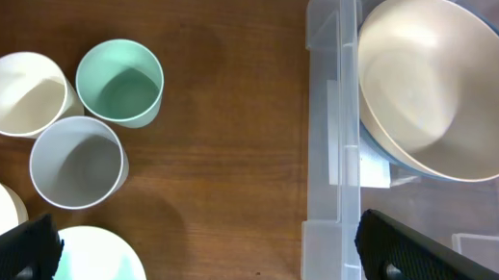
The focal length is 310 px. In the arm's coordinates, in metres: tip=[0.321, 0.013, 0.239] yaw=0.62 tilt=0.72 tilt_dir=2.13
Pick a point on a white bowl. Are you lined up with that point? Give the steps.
White bowl: pixel (438, 67)
Spot straight below the gripper: (197, 208)
Gap right in the picture ≈ 0.284 m
Gap up in the picture ≈ 0.164 m
Picture right, in the arm's axes = (cos(yaw), sin(yaw)) = (cos(0.62), sin(0.62)) = (0.814, 0.581)
Picture up, in the arm's axes = (-sin(yaw), cos(yaw)) = (-0.581, 0.814)
Move = gap right * picture right + gap up * picture up = 0.284 * (0.814, 0.581) + 0.164 * (-0.581, 0.814) = (0.136, 0.298) m
Target = tip + move = (0.321, 0.013) + (0.136, 0.298) = (0.457, 0.311) m
Distance to move = sqrt(0.136^2 + 0.298^2) = 0.328 m
Lined up (within 0.02 m)? 0.328 >= 0.02, so no
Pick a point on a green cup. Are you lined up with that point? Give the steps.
Green cup: pixel (119, 74)
Spot straight below the gripper: (197, 208)
Gap right in the picture ≈ -0.089 m
Gap up in the picture ≈ 0.141 m
Picture right, in the arm's axes = (cos(yaw), sin(yaw)) = (cos(0.62), sin(0.62)) = (0.814, 0.581)
Picture up, in the arm's axes = (-sin(yaw), cos(yaw)) = (-0.581, 0.814)
Move = gap right * picture right + gap up * picture up = -0.089 * (0.814, 0.581) + 0.141 * (-0.581, 0.814) = (-0.154, 0.063) m
Target = tip + move = (0.321, 0.013) + (-0.154, 0.063) = (0.167, 0.076) m
Distance to move = sqrt((-0.154)^2 + 0.063^2) = 0.166 m
Lined up (within 0.02 m)? 0.166 >= 0.02, so no
